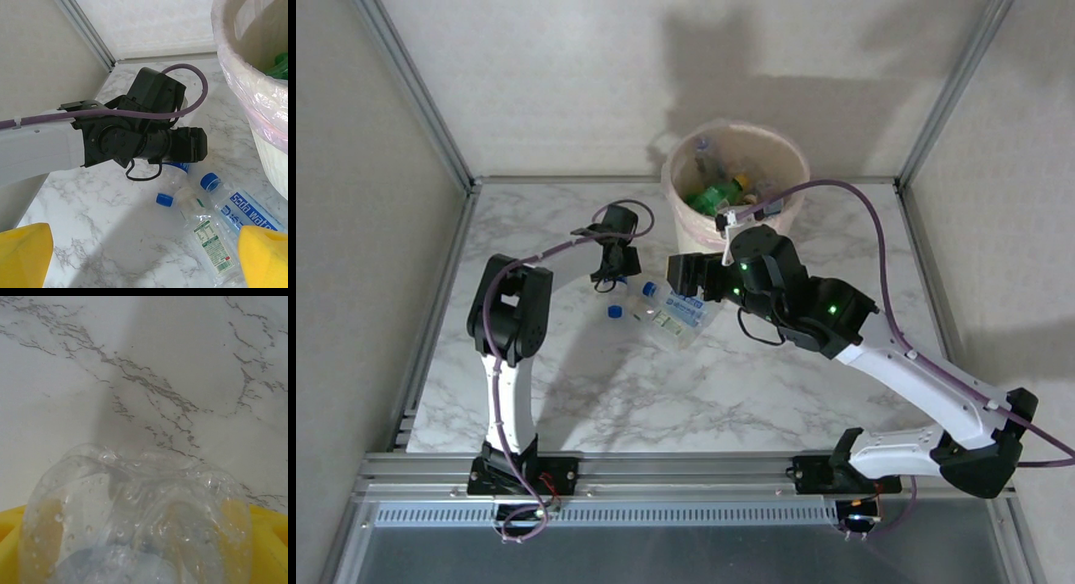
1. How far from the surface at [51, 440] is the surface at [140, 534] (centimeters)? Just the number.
5.9
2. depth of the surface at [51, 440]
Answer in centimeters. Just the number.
9.9
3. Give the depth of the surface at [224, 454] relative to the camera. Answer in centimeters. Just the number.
10.4
